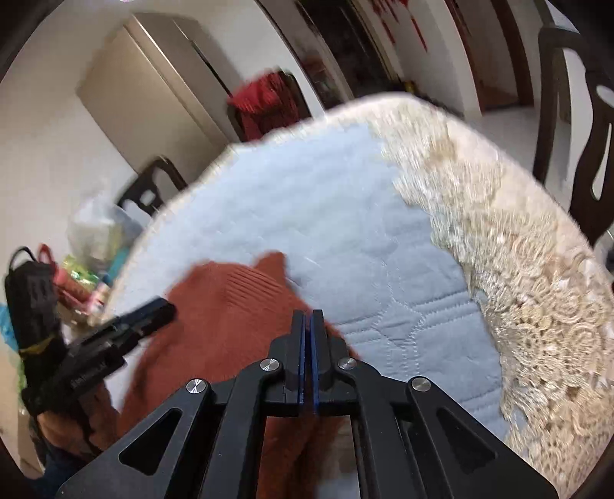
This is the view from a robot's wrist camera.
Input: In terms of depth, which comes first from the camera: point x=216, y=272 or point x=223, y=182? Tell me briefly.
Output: Point x=216, y=272, by the look of it.
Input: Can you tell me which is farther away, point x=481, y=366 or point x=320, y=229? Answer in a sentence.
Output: I think point x=320, y=229.
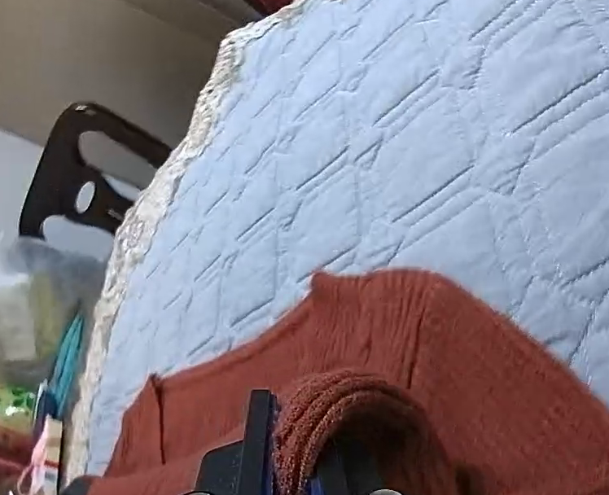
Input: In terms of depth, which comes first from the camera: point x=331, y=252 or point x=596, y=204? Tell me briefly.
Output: Point x=596, y=204, by the look of it.
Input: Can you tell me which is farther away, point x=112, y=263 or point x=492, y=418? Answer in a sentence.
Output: I think point x=112, y=263.
